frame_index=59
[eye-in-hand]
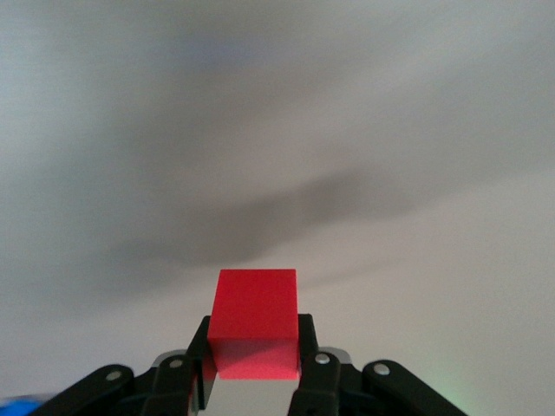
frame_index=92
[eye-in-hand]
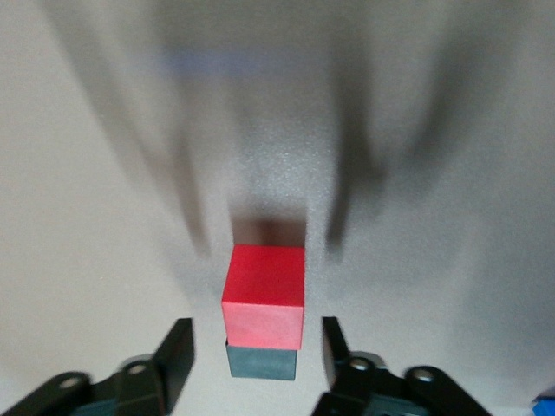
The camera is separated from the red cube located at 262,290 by 5.8 inches.
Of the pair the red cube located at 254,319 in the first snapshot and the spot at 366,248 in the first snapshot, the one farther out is the spot at 366,248 in the first snapshot.
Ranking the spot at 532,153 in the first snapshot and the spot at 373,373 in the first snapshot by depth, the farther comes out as the spot at 532,153 in the first snapshot.
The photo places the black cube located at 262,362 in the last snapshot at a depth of 6.7 inches.
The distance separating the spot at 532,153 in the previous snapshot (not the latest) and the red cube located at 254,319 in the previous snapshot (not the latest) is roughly 7.2 inches.
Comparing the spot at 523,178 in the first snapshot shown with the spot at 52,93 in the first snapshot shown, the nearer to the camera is the spot at 52,93 in the first snapshot shown.
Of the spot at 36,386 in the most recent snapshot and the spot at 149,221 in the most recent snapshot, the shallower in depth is the spot at 149,221 in the most recent snapshot.
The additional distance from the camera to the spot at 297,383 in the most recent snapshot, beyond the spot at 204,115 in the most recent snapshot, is 5.7 inches.
